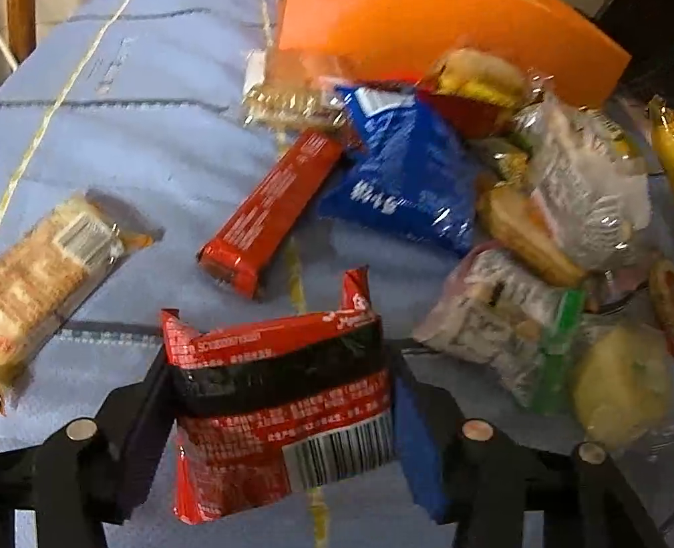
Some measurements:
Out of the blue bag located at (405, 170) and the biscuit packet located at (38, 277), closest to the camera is the biscuit packet.
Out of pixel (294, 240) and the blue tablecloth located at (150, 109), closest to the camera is pixel (294, 240).
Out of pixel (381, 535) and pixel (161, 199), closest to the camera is pixel (381, 535).
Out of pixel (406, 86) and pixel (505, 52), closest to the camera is pixel (406, 86).
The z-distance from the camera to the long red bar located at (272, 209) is 19.4 cm.
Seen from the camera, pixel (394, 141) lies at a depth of 21.0 cm.
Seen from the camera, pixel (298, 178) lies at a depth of 21.2 cm.
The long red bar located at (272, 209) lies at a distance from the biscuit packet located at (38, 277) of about 11.2 cm.
